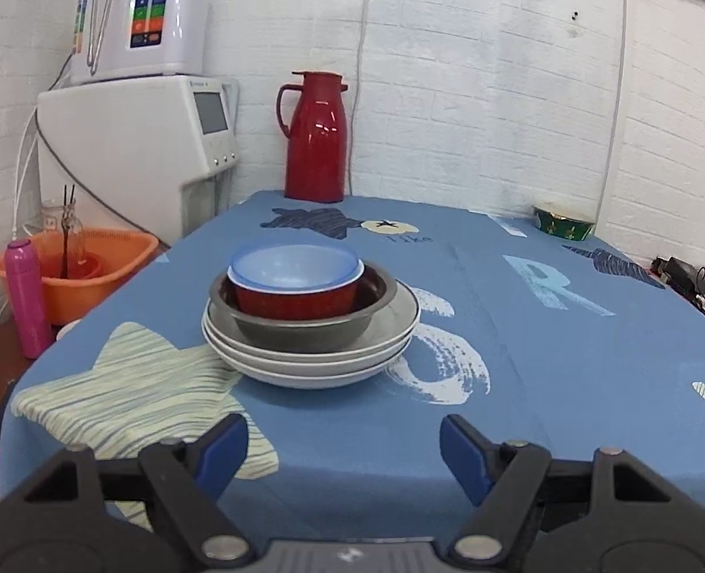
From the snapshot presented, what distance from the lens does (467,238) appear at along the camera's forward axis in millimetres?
779

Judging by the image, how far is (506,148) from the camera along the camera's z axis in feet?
3.27

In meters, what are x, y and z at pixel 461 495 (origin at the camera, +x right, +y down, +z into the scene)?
(0.069, 0.131, 0.245)

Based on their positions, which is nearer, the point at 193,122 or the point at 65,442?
the point at 65,442

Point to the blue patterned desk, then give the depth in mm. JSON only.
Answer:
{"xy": [544, 396], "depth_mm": 338}

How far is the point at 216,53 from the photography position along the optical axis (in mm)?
939

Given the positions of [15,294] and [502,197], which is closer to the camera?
[15,294]

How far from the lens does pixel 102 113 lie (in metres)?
0.76

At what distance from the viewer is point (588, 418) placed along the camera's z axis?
1.020ft

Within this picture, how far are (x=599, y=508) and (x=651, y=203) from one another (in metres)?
1.28

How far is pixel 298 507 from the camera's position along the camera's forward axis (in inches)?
9.72

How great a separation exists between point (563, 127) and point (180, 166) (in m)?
0.91

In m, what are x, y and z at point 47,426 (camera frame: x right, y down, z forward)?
(-0.228, 0.100, 0.251)

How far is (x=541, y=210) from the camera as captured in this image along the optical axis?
929 mm

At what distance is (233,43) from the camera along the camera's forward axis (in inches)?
36.59

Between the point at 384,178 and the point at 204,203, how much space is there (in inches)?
17.54

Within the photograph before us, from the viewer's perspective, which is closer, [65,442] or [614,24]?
[65,442]

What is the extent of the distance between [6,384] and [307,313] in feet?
1.87
